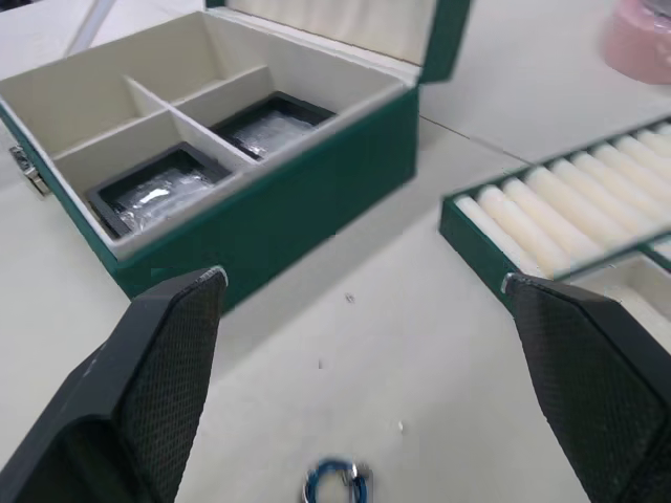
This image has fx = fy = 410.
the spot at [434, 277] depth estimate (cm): 19.6
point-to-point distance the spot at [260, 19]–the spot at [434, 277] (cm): 24.1
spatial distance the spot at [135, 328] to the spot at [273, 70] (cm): 27.7
